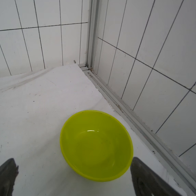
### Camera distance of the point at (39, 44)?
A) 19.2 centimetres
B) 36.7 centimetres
B

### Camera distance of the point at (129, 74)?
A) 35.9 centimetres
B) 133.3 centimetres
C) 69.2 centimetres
A

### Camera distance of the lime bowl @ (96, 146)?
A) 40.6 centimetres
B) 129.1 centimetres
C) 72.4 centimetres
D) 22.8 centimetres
D

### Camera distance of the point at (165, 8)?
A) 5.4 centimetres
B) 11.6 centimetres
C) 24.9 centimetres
C

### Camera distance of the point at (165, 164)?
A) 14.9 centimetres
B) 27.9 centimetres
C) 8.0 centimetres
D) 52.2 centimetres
B

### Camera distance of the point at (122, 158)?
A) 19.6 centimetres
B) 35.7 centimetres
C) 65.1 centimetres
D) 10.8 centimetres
A

